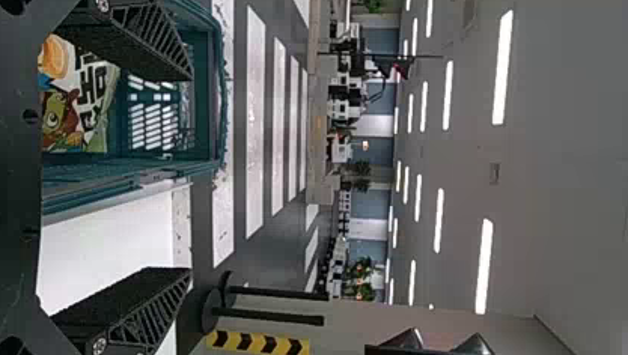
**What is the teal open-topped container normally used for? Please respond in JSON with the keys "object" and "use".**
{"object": "teal open-topped container", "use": "holding and carrying items"}

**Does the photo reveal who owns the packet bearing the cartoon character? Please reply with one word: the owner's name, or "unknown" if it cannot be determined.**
Unknown

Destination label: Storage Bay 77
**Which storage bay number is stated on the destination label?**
The label states storage bay 77.

**The bag located at column 82, row 109 and the crate located at column 214, row 92: which one is nearer to the camera? Tell me briefly.**
It's the bag.

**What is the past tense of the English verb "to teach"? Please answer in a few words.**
It is "taught".

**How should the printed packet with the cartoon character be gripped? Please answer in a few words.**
Gently, without crushing it.

**How much farther away does the surface at column 506, row 44 sit than the surface at column 574, row 113? Tell me briefly.**
Approximately 1.17 metres.

